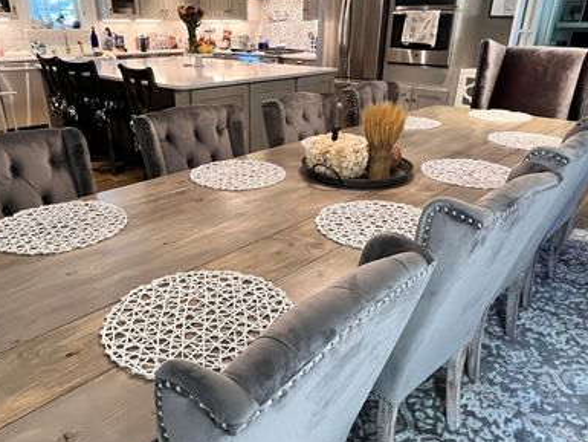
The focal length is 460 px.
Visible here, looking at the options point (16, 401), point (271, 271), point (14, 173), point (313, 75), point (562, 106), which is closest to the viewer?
point (16, 401)

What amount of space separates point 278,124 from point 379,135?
3.14ft

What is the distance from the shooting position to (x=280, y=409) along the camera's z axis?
566mm

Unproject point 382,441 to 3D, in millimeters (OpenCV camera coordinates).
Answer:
(263, 667, 1362)

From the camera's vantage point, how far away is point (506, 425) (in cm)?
168

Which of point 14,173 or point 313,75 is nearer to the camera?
point 14,173

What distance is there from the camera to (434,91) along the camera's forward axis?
5.21 meters

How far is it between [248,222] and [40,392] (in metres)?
0.79

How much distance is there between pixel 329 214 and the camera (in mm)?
1478

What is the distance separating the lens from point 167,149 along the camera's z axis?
2028 millimetres

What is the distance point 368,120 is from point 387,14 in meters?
4.23

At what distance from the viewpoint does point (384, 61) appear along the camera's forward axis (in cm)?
553

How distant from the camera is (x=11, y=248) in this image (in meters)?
1.17

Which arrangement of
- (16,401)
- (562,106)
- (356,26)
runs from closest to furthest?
1. (16,401)
2. (562,106)
3. (356,26)

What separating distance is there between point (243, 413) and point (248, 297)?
0.50 meters

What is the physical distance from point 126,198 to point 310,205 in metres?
0.64

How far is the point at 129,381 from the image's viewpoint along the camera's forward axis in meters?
0.76

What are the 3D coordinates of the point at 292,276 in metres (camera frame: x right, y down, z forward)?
(-0.01, 0.14, 1.11)

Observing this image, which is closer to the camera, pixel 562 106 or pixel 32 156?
pixel 32 156

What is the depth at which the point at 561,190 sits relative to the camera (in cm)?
154

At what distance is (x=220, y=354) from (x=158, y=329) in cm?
15

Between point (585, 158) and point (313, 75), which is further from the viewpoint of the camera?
point (313, 75)

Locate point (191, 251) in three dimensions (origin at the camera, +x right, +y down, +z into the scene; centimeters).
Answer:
(-28, 9, 122)
